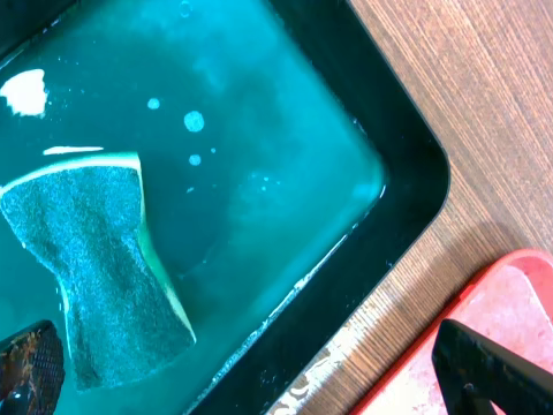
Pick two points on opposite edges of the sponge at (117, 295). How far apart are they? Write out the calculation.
Real size: about 9.0 cm
Opposite edges: (60, 162), (150, 373)
Size in the image = sqrt((150 - 60)^2 + (373 - 162)^2) = 229 px
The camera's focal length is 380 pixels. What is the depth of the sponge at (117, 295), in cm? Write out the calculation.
Distance = focal length * real size / size in the image = 380 * 9.0 / 229 = 14.9 cm
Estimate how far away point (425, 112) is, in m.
0.228
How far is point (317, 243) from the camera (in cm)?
20.8
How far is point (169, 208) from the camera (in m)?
0.180
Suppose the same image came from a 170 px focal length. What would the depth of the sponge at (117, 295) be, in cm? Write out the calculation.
Distance = focal length * real size / size in the image = 170 * 9.0 / 229 = 6.7 cm
